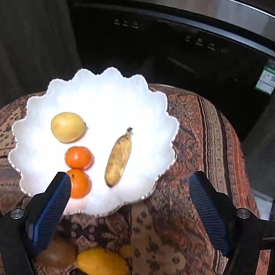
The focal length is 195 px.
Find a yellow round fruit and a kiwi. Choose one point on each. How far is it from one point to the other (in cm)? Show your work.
Yellow round fruit: pixel (67, 127), depth ≈ 32.4 cm
Kiwi: pixel (60, 253), depth ≈ 20.5 cm
Offset across the image ≈ 16.8 cm
Depth offset = 32.4 - 20.5 = 11.9 cm
Distance = √(offset across the image² + depth offset²) = √(16.8² + 11.9²) = 20.6 cm
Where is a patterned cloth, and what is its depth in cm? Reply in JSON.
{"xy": [209, 144], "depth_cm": 34.5}
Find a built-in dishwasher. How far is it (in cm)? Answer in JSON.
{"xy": [177, 37], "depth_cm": 40.1}
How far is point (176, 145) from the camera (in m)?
0.350
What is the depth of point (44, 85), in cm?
60.6
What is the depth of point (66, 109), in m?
0.379
